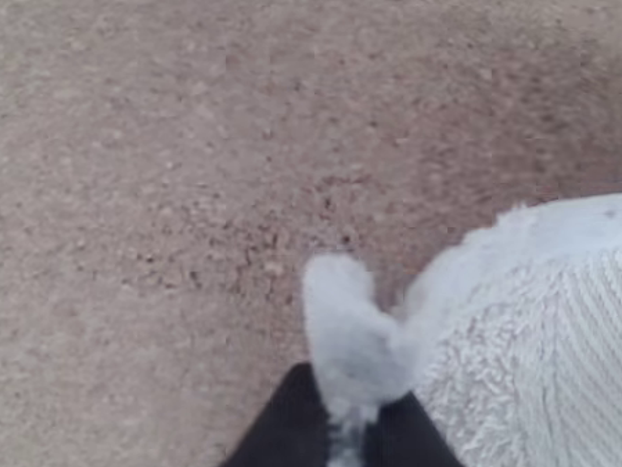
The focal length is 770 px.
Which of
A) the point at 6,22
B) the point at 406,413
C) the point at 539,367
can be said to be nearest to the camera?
the point at 406,413

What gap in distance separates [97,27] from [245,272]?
4.7 cm

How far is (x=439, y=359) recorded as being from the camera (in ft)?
0.439

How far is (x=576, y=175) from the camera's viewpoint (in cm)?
12.2

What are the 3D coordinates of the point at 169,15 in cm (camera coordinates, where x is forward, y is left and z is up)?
(11.3, 2.2, 3.4)

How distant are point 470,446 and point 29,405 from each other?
0.085 m

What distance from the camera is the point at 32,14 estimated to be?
4.45 inches

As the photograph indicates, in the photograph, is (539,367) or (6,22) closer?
(6,22)

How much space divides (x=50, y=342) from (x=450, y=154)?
78mm

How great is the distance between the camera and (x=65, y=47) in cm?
11.5

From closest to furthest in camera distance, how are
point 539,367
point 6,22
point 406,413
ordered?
point 406,413 < point 6,22 < point 539,367

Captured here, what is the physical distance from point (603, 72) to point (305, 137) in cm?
5.0

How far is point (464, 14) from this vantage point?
0.113 metres

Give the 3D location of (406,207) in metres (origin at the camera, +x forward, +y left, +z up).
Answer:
(0.123, -0.015, 0.004)

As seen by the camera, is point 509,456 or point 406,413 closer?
point 406,413

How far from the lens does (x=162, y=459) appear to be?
0.451 feet

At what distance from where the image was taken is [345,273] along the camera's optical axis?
0.414ft

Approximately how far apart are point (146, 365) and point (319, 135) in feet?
0.167

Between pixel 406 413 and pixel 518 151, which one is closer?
pixel 406 413

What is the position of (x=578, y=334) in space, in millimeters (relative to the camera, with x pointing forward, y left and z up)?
(132, -49, -19)

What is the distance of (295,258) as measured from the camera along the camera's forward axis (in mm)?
125

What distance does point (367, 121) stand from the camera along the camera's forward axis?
0.389 ft
